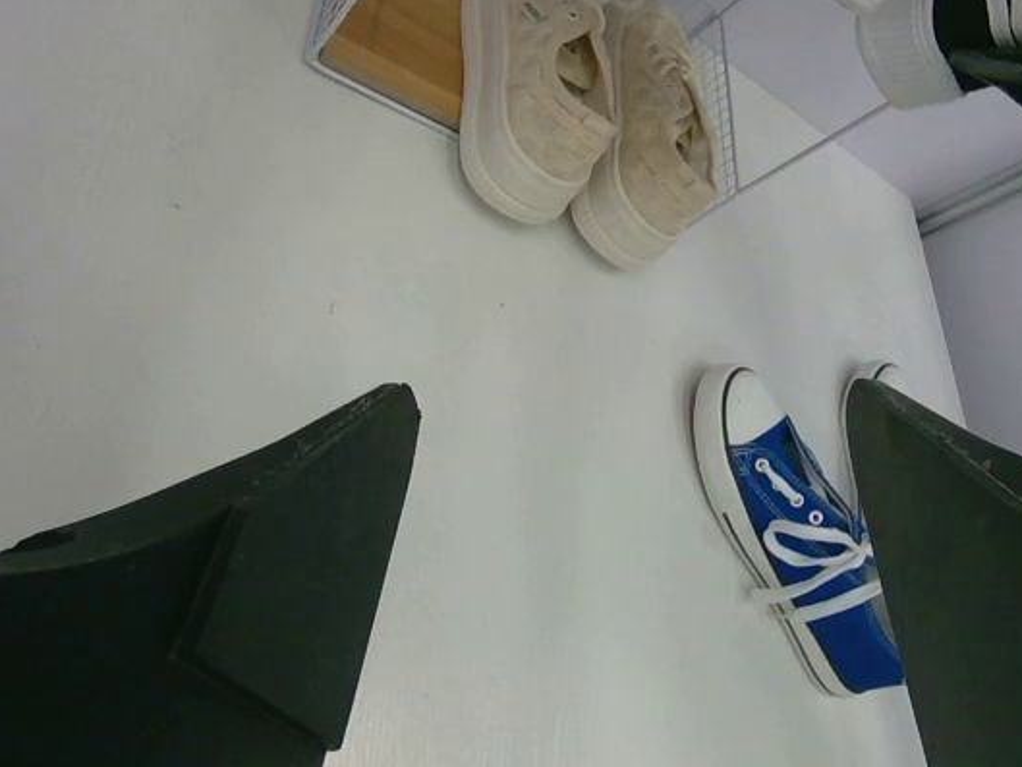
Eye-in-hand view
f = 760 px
the blue shoe at pixel column 804, row 549 distance to camera (centimeters) = 51.1
the blue shoe at pixel column 804, row 549 real-world length (centimeters) = 24.6
required jaw opening for the blue shoe at pixel column 804, row 549 (centimeters) = 8.3
